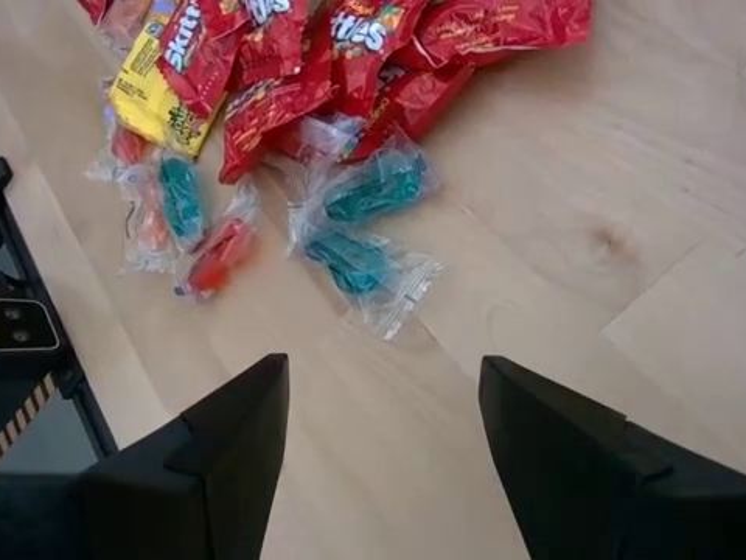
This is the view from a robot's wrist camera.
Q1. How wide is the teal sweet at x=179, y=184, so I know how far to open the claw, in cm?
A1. Approximately 2.1 centimetres

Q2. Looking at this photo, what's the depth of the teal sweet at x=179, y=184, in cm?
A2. Approximately 27.9 centimetres

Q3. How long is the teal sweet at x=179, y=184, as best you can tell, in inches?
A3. Approximately 2.1 inches

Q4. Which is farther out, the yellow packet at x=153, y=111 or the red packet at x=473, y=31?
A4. The yellow packet

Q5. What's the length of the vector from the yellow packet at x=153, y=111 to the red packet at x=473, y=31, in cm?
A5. Approximately 19.2 centimetres

